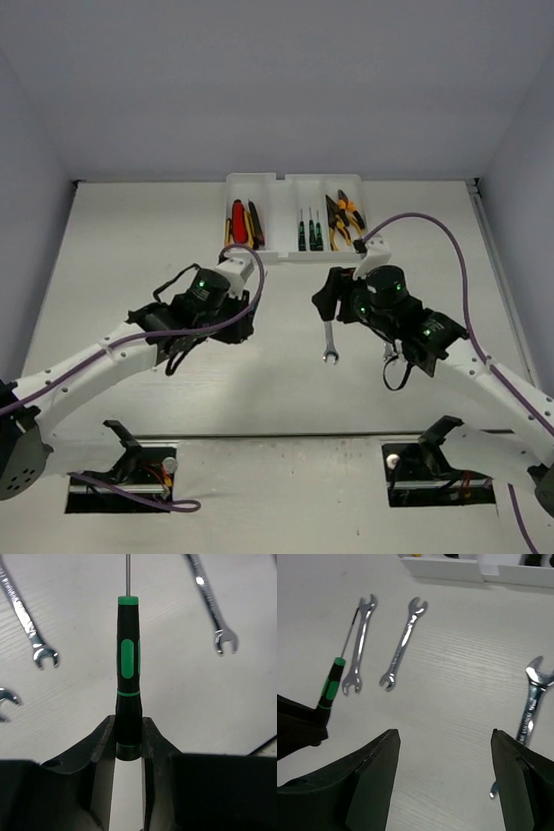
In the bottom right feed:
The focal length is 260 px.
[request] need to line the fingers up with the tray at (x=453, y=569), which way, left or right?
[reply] Right.
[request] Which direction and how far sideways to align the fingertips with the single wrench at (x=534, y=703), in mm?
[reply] Right: 106 millimetres.
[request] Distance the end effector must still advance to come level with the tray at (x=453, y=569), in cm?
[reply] 28.4 centimetres.
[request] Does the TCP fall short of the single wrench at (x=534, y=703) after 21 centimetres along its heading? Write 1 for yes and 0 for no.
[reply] 0
